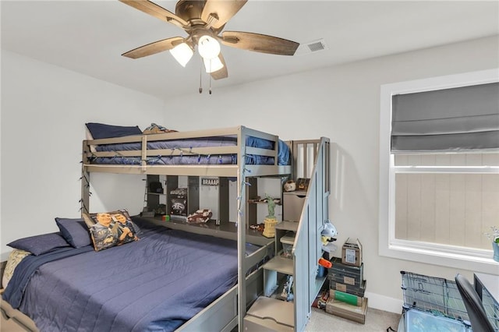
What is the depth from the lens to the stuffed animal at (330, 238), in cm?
256.8
